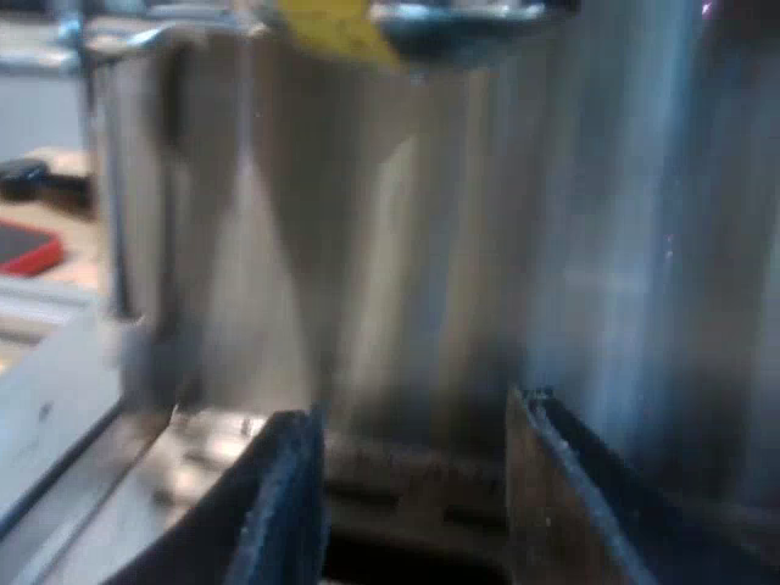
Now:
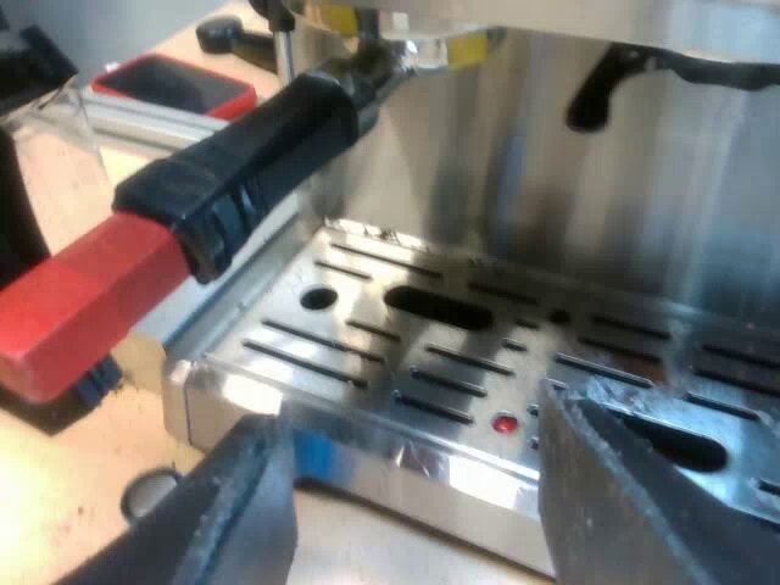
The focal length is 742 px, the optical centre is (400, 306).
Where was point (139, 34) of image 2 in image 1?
out of view
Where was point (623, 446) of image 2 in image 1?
on the gripper
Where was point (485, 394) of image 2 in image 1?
out of view
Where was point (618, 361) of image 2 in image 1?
out of view
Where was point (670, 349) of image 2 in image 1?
out of view
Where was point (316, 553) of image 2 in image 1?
out of view
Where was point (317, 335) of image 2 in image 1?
out of view
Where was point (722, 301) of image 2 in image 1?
out of view
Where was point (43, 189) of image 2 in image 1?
out of view
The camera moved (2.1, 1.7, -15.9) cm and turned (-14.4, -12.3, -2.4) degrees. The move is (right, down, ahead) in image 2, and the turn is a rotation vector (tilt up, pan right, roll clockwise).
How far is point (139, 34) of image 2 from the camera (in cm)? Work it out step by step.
In image 1: out of view, so can't triangulate
Depth ≈ 70.9 cm
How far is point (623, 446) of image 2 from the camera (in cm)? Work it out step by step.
In image 1: it moves with the camera, so can't triangulate
Depth ≈ 10.0 cm
